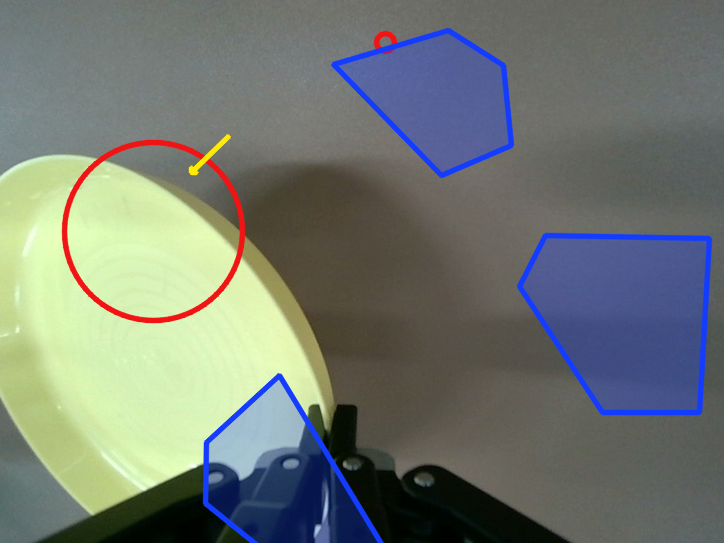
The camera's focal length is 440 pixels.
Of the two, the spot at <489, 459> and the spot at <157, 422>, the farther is the spot at <489, 459>.
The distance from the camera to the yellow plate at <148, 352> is 182 mm.
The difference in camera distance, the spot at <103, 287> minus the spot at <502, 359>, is -63 mm.
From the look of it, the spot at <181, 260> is 156 mm from the camera.
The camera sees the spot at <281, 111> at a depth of 226 mm.
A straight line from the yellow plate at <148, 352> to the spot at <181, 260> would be 52 mm long.
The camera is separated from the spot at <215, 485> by 105 mm.
